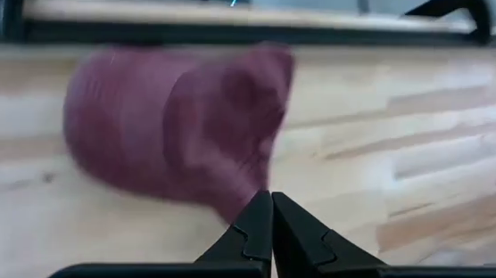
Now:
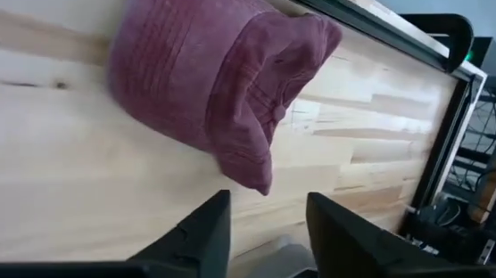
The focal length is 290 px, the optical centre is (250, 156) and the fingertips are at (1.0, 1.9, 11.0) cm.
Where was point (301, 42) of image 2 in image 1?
[239, 78]
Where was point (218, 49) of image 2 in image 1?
[155, 109]
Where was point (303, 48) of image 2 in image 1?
[247, 82]
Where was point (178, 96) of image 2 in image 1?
[134, 158]
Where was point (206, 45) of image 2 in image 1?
[141, 110]
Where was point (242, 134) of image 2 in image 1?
[205, 175]
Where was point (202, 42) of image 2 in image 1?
[137, 108]
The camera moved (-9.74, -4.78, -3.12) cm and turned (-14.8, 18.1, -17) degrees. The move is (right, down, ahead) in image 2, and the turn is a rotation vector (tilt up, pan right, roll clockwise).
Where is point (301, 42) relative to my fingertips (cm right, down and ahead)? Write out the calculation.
Same point in image 1: (239, 78)
Lens distortion: small
With the camera's turn undone = (239, 78) rotated by (14.8, -18.1, 17) degrees = (178, -32)
Parallax in x = 178 - 301 = -123 px
Pixels from centre = 178 - 250 = -72 px
Depth = (focal length * move right - pixels from centre * move ahead) / parallax = (290 * (-9.74) - (-72) * (-3.12)) / (-123) = (-2824.6 - 224.64) / (-123) = -3049.24 / (-123) = 24.8 cm
Right of the camera = (x - centre x) * depth / focal length = (301 - 250) * 24.8 / 290 = 4.4 cm
Down from the camera = (y - centre y) * depth / focal length = (42 - 156) * 24.8 / 290 = -9.7 cm
Offset = (right, down, depth) - fingertips = (4.4, -9.7, 24.8) - (1.0, 1.9, 11.0) = (3.4, -11.6, 13.8) cm
Would the fingertips close on that exact spot? no
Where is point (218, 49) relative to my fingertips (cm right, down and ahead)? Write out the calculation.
Same point in image 1: (155, 109)
Lens distortion: small
With the camera's turn undone = (155, 109) rotated by (14.8, -18.1, 17) degrees = (59, -40)
Parallax in x = 59 - 218 = -159 px
Pixels from centre = 59 - 250 = -191 px
Depth = (focal length * move right - pixels from centre * move ahead) / parallax = (290 * (-9.74) - (-191) * (-3.12)) / (-159) = (-2824.6 - 595.92) / (-159) = -3420.52 / (-159) = 21.5 cm
Right of the camera = (x - centre x) * depth / focal length = (218 - 250) * 21.5 / 290 = -2.4 cm
Down from the camera = (y - centre y) * depth / focal length = (49 - 156) * 21.5 / 290 = -7.9 cm
Offset = (right, down, depth) - fingertips = (-2.4, -7.9, 21.5) - (1.0, 1.9, 11.0) = (-3.4, -9.8, 10.5) cm
Would the fingertips close on that exact spot? no
